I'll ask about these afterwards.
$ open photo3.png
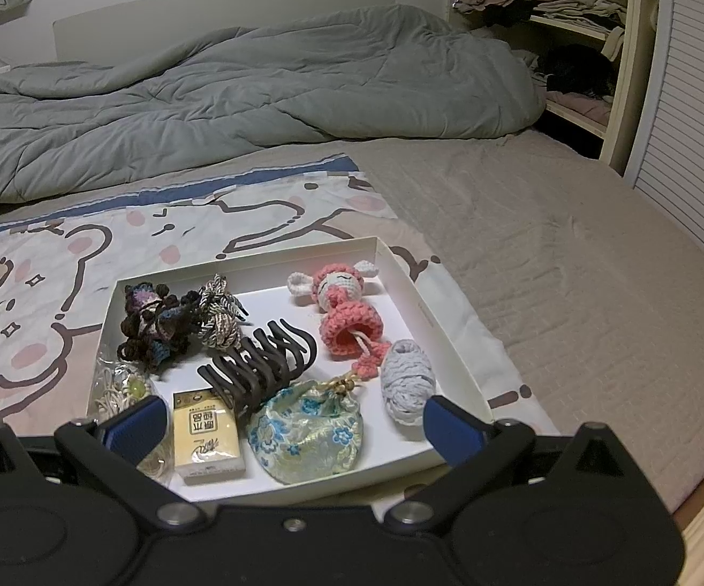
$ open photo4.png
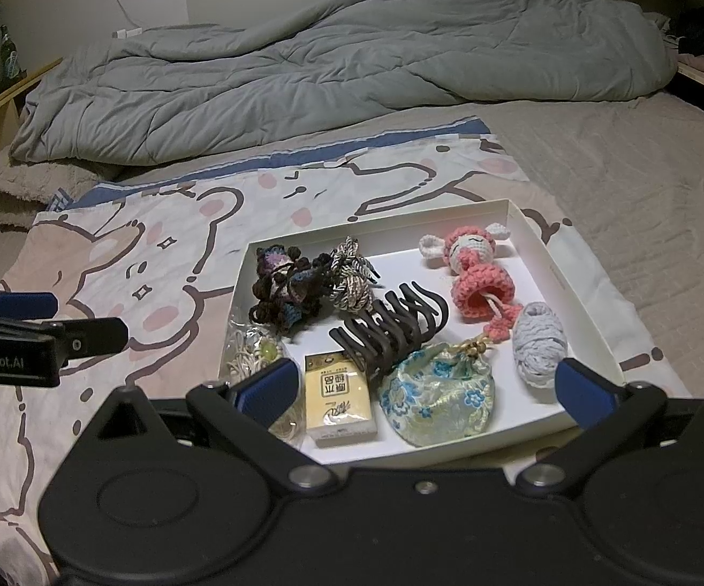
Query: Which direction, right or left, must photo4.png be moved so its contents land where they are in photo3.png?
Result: Left
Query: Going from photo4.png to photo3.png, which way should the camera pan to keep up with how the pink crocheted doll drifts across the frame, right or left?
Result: Left
